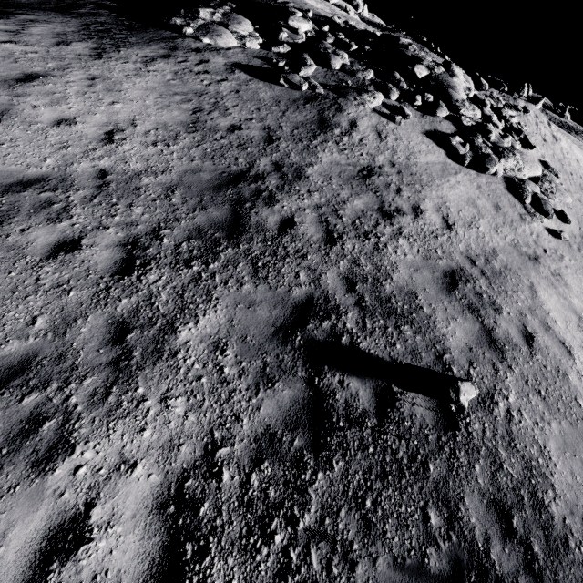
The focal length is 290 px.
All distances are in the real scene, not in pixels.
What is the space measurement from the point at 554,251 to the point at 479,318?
633 cm

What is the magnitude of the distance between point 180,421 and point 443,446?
3761 mm

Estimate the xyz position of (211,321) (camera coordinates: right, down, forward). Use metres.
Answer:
(-1.29, 0.48, 4.72)

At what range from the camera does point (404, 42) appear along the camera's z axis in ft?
46.9

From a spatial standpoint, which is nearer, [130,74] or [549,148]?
[130,74]

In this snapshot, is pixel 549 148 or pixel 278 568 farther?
pixel 549 148

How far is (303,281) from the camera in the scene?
575 centimetres

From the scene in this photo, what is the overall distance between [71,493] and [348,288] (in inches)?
195

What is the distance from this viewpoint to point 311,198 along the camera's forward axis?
24.4 ft

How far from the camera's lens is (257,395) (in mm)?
4188

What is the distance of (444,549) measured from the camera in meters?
3.55

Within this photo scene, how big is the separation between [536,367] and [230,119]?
9.96 m

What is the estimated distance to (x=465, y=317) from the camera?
6219 mm

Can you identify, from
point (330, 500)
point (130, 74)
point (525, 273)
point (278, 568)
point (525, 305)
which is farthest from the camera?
point (130, 74)

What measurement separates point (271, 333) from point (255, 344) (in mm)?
335

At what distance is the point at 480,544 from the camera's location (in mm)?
3658

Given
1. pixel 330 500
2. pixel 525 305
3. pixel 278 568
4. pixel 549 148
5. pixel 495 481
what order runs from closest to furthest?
pixel 278 568
pixel 330 500
pixel 495 481
pixel 525 305
pixel 549 148

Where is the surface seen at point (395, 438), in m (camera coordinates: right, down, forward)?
(1.53, 2.15, 4.27)

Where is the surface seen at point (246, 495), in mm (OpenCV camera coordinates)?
(-527, 2379, 3406)

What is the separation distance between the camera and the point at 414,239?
757 cm

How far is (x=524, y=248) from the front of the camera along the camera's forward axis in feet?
30.6

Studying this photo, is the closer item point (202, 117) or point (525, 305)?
point (525, 305)

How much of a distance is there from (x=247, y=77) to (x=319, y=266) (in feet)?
28.8
